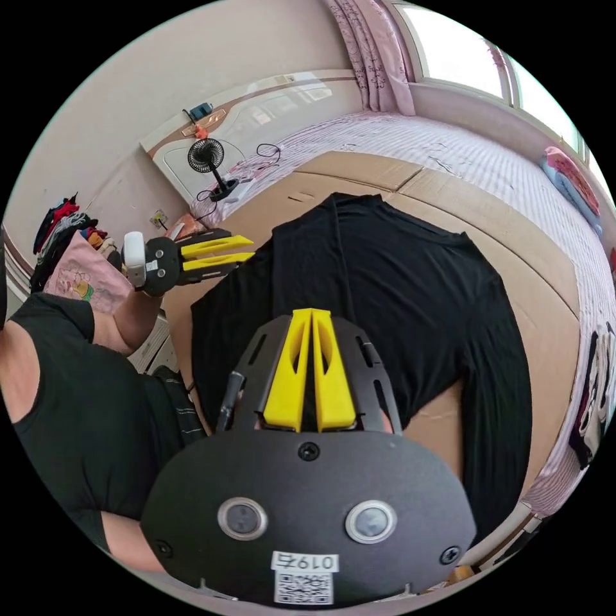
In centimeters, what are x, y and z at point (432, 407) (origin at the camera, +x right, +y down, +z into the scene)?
(22.0, 16.8, 24.9)

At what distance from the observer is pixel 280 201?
2.265 feet

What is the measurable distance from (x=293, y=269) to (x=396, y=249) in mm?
271

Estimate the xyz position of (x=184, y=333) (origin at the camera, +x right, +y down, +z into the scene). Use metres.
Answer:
(-0.419, 0.069, 0.518)

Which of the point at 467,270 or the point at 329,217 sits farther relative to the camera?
the point at 329,217

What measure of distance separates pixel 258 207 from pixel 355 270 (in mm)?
601

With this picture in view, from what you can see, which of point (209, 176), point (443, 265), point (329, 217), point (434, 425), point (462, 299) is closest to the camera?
point (434, 425)

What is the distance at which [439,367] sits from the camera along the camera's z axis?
268 millimetres

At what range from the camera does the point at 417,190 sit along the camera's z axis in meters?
0.50

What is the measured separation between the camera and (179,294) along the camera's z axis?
0.62 metres

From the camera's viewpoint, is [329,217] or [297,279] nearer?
[297,279]

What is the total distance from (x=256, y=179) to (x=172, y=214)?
92.1cm

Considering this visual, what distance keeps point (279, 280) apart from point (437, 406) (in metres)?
0.45

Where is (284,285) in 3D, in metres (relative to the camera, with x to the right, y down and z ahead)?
(-0.061, -0.069, 0.442)

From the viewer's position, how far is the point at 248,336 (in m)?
0.42

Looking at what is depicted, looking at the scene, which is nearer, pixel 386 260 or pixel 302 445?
pixel 302 445

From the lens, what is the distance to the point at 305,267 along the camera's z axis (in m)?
0.45

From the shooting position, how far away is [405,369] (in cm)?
28.7

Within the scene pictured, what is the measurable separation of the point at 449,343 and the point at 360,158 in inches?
37.91

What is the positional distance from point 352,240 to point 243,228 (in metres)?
0.47

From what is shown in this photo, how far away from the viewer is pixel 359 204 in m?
0.53

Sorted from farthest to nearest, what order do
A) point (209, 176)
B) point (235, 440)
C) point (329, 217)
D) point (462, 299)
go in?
point (209, 176), point (329, 217), point (462, 299), point (235, 440)

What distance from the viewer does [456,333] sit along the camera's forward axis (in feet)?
0.93
